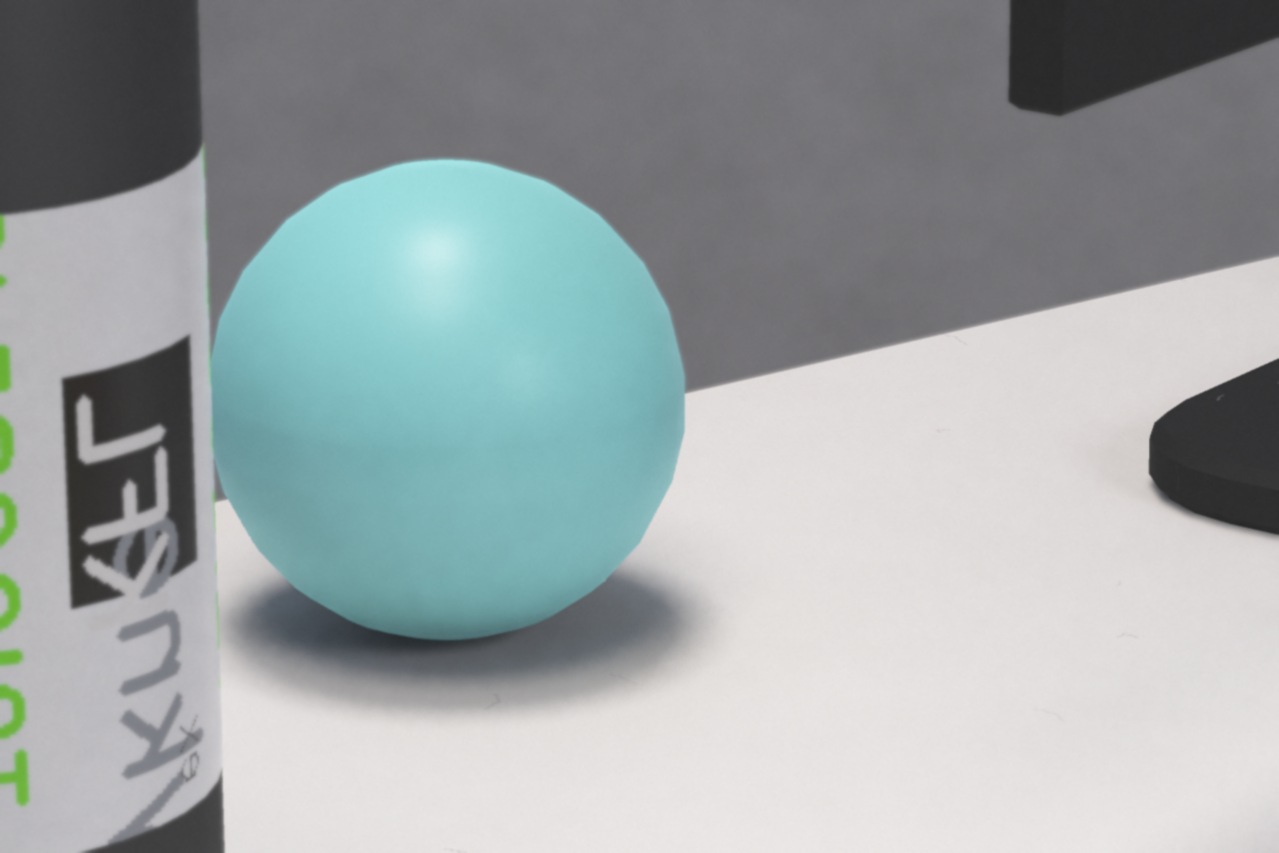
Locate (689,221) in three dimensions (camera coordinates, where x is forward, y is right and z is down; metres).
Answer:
(3.256, 0.031, -0.125)

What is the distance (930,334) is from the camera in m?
3.283

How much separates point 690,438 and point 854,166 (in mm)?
2383

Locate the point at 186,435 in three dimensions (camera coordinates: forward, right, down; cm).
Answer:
(60.1, -5.1, 0.1)

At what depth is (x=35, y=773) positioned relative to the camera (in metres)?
0.595

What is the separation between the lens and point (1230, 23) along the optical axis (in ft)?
2.229

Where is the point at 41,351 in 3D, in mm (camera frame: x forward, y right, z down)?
(581, -65, -8)

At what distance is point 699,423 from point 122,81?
312mm

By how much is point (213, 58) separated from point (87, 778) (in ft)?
8.651

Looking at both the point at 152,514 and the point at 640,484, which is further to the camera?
the point at 640,484

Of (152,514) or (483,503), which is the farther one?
(483,503)

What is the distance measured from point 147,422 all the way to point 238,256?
266.9cm

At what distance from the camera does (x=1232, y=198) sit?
3263 mm

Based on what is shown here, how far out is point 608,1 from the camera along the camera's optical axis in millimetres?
3212

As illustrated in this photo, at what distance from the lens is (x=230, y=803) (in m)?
0.722

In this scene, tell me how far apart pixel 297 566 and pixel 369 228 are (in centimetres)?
5.0

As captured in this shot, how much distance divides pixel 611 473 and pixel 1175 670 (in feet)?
0.286

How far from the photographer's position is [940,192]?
325.6cm

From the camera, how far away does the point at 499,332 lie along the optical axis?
0.745 meters

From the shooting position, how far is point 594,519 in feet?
2.482
